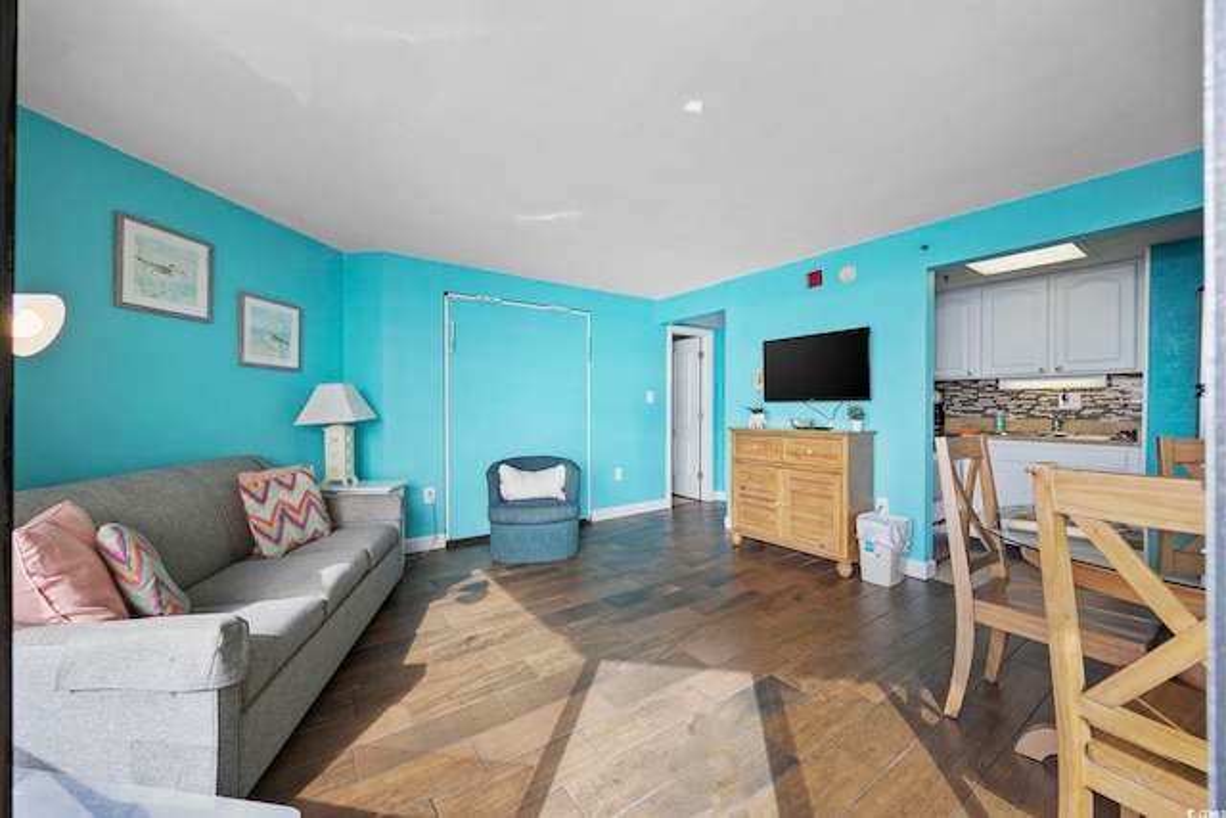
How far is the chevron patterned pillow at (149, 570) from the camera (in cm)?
149.7
